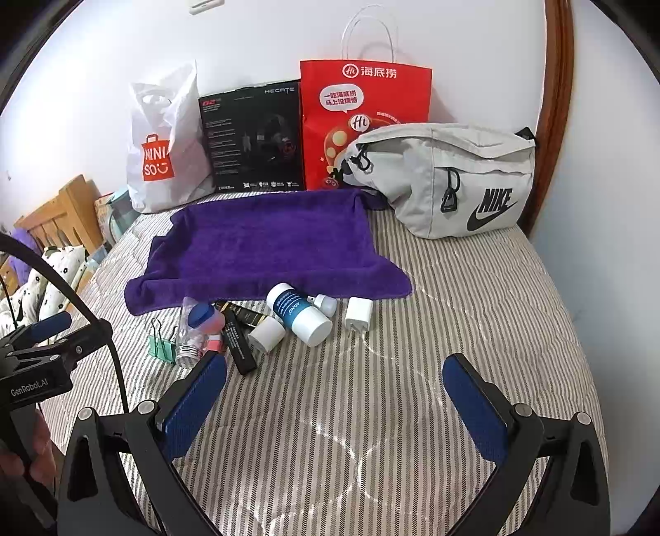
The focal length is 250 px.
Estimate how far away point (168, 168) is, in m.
0.400
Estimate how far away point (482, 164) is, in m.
0.337
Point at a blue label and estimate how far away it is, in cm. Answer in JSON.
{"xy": [294, 310], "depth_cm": 26.3}
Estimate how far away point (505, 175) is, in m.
0.345
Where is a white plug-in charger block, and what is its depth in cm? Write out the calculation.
Pixel: (358, 316)
Edge pixels: (355, 330), (362, 298)
Size in pixels = √((362 - 355)² + (330 - 298)²) = 33 px
Real size ≈ 3.6 cm
Depth = focal length · real size / size in pixels = 250 · 3.6 / 33 = 27.3 cm
